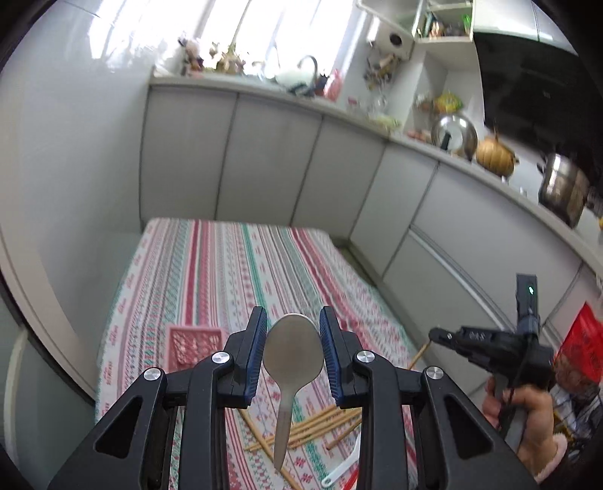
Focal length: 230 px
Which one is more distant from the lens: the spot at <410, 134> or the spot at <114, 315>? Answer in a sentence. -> It's the spot at <410, 134>.
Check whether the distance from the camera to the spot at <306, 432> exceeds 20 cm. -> Yes
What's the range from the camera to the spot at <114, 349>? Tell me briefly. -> Approximately 26.5 cm.
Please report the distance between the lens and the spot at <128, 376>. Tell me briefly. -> About 24.3 cm from the camera.
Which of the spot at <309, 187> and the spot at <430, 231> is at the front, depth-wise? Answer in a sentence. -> The spot at <430, 231> sits closer.
